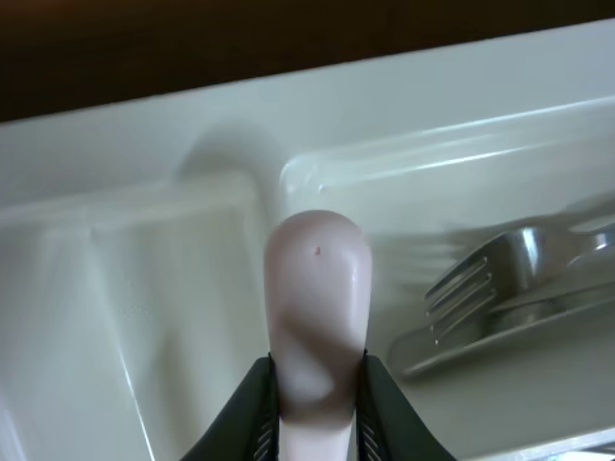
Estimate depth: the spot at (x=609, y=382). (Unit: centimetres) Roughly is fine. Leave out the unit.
14
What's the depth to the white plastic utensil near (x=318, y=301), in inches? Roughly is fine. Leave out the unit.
3
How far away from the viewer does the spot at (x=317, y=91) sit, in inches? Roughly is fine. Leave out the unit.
4
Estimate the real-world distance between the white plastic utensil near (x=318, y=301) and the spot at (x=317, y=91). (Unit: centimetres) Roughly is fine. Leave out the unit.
5
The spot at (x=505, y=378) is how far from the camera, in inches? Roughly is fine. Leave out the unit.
6
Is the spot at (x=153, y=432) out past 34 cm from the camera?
no
